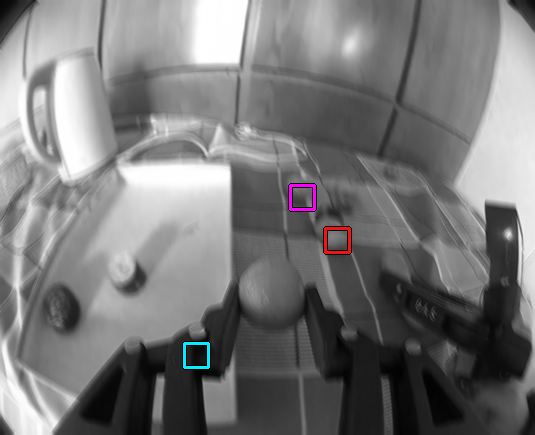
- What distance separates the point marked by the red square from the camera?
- 23.2 cm
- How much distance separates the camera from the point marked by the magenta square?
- 30.6 cm
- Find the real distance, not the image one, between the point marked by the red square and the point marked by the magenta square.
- 9.5 cm
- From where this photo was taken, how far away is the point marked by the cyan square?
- 6.4 cm
